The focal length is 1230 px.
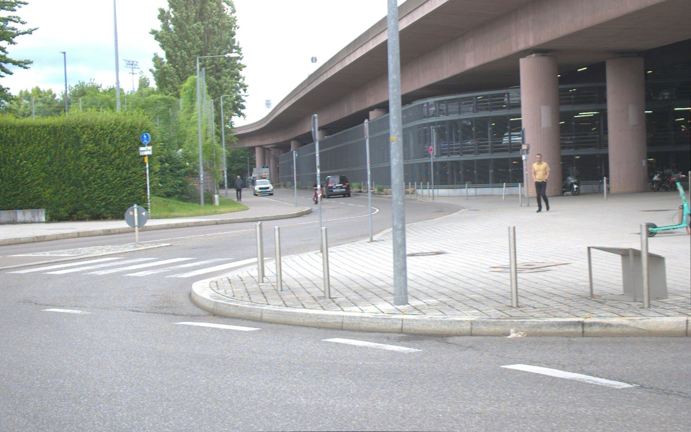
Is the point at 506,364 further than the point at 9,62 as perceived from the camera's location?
No

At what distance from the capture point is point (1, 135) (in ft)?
144

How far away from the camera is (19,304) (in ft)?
61.4

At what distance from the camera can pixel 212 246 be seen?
31.8 metres

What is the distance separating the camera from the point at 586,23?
57.1 meters

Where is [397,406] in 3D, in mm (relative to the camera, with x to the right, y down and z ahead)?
(392, 1397, 8874)

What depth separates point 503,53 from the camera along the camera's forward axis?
70931mm

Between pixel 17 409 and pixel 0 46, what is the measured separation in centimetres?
4047

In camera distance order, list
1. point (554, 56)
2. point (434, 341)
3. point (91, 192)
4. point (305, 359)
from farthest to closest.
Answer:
point (554, 56), point (91, 192), point (434, 341), point (305, 359)

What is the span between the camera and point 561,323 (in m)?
12.5

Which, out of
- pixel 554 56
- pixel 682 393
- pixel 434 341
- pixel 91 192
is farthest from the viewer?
pixel 554 56

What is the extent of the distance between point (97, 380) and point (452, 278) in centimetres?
857

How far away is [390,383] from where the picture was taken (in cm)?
1003

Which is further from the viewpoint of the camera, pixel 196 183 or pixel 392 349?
pixel 196 183

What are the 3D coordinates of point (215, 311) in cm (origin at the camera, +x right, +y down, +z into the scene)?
(-174, 135, 1679)

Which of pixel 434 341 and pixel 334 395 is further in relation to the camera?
pixel 434 341

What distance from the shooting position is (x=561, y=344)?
12.1m

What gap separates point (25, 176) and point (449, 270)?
27931 millimetres

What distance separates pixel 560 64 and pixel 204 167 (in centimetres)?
2011

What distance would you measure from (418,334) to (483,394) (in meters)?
4.15

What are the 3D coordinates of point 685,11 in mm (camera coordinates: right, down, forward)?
(13902, -8084, 50165)

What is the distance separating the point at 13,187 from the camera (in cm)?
4411

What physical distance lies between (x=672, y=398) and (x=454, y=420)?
1790 mm
